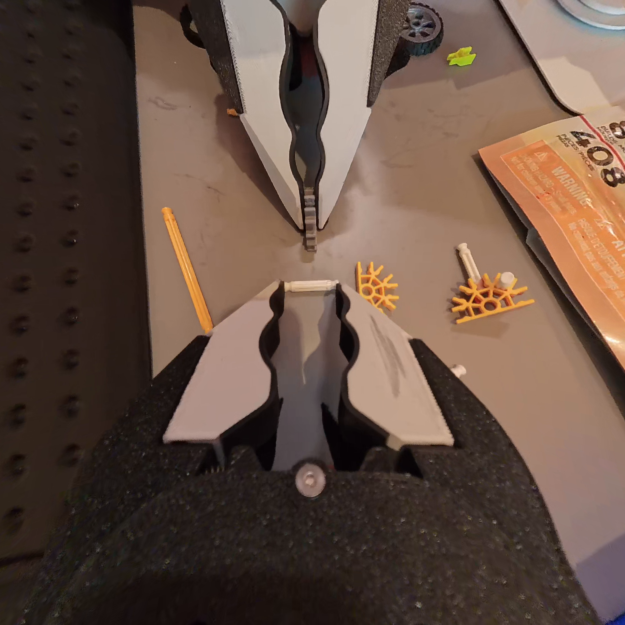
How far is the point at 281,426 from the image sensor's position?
0.142 metres

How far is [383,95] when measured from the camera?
0.641ft

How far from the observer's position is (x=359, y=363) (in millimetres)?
84

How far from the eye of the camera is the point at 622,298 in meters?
0.147

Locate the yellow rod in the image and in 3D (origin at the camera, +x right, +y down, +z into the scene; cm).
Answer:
(186,267), at (-7.5, -2.7, 15.5)

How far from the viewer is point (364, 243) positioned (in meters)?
0.169

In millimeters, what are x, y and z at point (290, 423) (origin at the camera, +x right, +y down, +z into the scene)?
(-12, 60, 143)

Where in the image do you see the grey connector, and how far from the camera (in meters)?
[310,226], 0.154 meters

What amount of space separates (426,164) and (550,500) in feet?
0.698

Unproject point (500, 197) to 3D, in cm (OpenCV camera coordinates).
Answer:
(12.8, -7.9, 17.9)

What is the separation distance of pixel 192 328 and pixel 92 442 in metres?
0.067

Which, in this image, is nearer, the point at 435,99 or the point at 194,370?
the point at 194,370

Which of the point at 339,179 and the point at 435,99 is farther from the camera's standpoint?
the point at 435,99

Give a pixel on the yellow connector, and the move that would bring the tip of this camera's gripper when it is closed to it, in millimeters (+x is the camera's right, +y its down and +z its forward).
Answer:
(375, 287), offset (37, 0, 3)

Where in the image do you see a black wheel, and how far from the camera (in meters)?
(423, 27), 0.206 meters

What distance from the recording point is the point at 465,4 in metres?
0.219

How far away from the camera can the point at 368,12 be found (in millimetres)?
107

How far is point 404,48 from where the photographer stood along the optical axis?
20.1cm

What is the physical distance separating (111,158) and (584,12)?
37.2 centimetres

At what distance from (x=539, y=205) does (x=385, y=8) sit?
139mm

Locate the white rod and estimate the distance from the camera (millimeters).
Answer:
(310, 285), 156 millimeters

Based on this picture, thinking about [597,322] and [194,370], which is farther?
[597,322]
